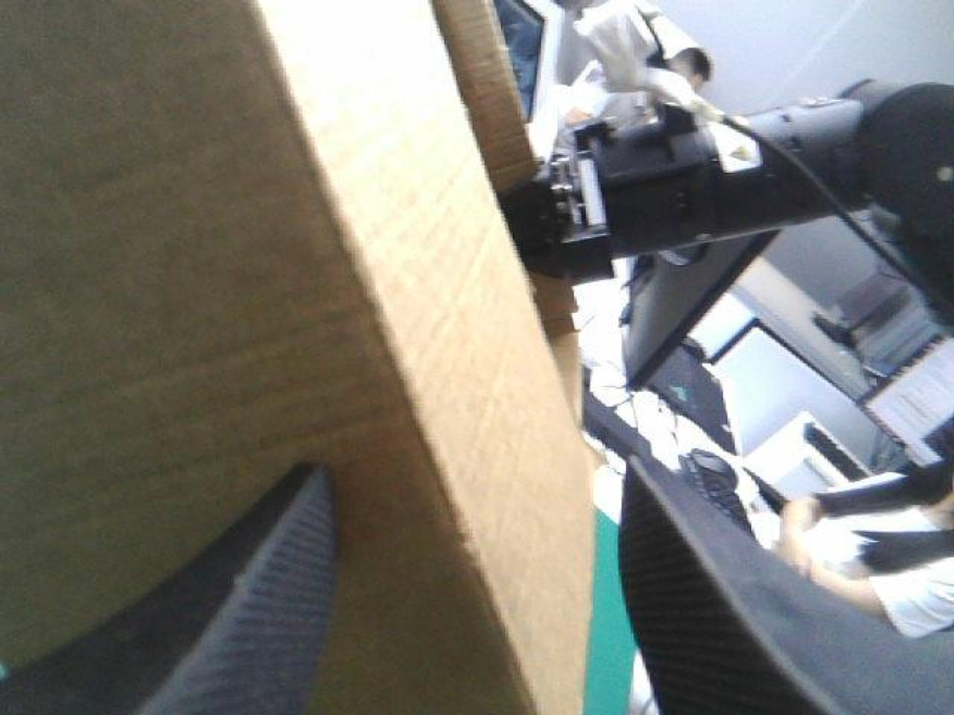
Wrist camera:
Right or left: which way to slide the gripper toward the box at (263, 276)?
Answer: left
